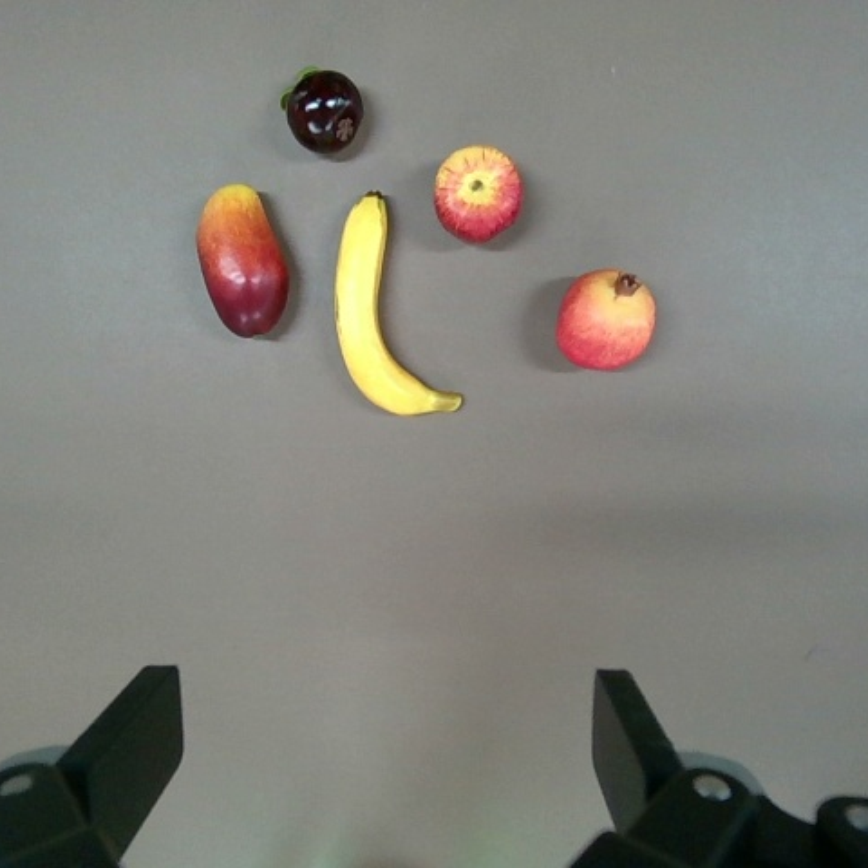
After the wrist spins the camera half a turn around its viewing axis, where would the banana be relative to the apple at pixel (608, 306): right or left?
Right
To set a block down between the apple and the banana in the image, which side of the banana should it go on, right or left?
Right
